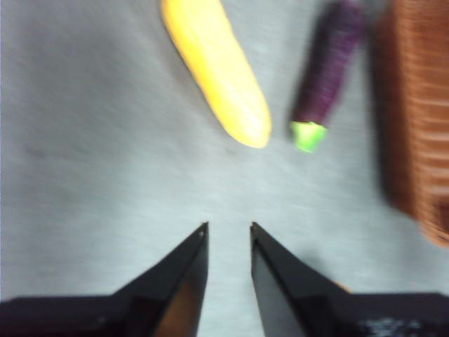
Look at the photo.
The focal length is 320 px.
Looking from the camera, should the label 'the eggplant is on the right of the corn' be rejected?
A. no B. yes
A
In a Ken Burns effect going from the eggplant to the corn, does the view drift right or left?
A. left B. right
A
